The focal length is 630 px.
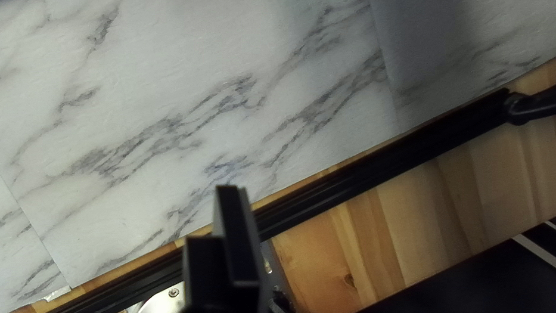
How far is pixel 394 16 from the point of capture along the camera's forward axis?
0.514m

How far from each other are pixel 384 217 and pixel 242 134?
16.9 centimetres

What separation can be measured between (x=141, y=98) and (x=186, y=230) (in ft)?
0.403

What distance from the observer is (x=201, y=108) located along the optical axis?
1.590 feet

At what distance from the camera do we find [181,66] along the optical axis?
0.466m

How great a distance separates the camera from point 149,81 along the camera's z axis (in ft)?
1.514

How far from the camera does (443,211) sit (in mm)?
617

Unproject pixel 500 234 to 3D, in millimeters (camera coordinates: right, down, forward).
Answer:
(208, 76, 652)

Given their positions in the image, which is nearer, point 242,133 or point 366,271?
point 242,133

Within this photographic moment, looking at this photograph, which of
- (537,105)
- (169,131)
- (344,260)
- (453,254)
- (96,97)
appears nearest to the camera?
(96,97)

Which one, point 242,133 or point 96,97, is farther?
point 242,133

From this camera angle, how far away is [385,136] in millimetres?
554

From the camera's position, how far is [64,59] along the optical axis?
1.418 feet

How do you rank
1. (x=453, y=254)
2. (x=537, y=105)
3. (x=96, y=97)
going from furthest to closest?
(x=453, y=254) > (x=537, y=105) > (x=96, y=97)

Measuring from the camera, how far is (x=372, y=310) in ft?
2.098

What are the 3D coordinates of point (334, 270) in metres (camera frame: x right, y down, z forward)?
(0.051, 0.107, 0.601)

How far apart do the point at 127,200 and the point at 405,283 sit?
0.967 feet

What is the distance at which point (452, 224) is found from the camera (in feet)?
2.057

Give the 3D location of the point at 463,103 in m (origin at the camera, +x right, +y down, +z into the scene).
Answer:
(0.150, -0.043, 0.568)

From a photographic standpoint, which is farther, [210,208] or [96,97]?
[210,208]

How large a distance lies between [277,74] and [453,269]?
30.2cm

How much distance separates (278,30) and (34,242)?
9.86 inches

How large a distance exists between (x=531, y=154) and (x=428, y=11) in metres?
0.188
